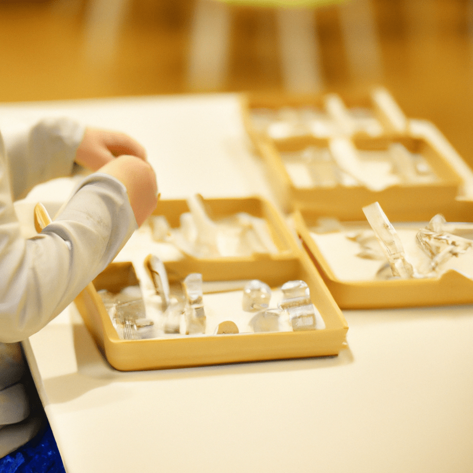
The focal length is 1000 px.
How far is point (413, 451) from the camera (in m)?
0.847
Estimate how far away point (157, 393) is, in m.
0.894
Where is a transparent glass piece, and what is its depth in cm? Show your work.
Position in the image: (388, 241)
Opposite edges: (369, 204), (407, 277)
Size in the image = √((407 − 369)² + (277 − 204)²) = 82 px
True size ≈ 8.3 cm
Depth = focal length × true size / size in the image = 1000 × 8.3 / 82 = 101.2 cm
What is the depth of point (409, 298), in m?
1.002
